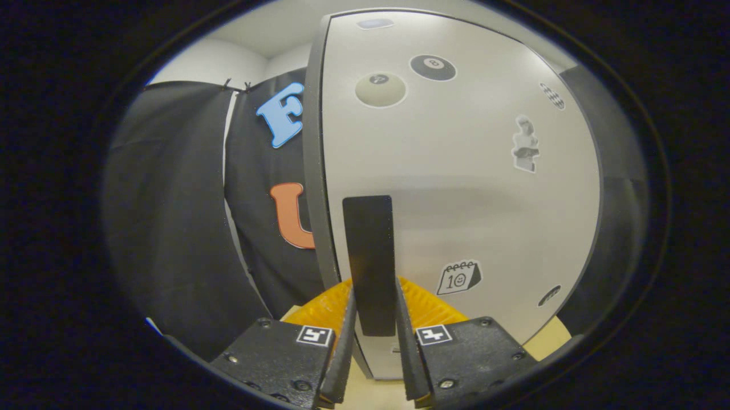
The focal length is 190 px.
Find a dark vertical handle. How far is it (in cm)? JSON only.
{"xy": [366, 209], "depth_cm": 10.8}
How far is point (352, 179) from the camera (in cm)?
13.8
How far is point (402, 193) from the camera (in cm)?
13.4
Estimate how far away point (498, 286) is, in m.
0.144
